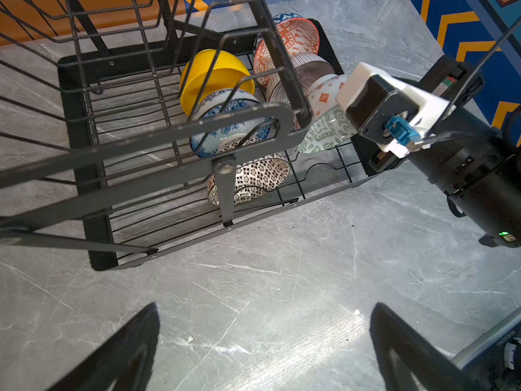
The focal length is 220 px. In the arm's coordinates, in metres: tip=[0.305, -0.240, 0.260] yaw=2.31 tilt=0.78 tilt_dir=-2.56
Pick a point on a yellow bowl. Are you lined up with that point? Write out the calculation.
Yellow bowl: pixel (229, 69)
Going straight down, the gripper lands at: (238, 280)
Offset right in the picture ~ -0.024 m
Offset up in the picture ~ 0.247 m
Picture right, in the arm's axes = (cos(yaw), sin(yaw)) = (cos(2.31), sin(2.31)) = (-0.674, 0.739)
Picture up, in the arm's axes = (-sin(yaw), cos(yaw)) = (-0.739, -0.674)
Move = offset right * picture right + offset up * picture up = -0.024 * (-0.674, 0.739) + 0.247 * (-0.739, -0.674) = (-0.166, -0.184) m
Goal = tip + move = (0.305, -0.240) + (-0.166, -0.184) = (0.139, -0.424) m
Distance to move = sqrt((-0.166)**2 + (-0.184)**2) = 0.248 m
Lined up (within 0.02 m)? 0.248 >= 0.02, so no
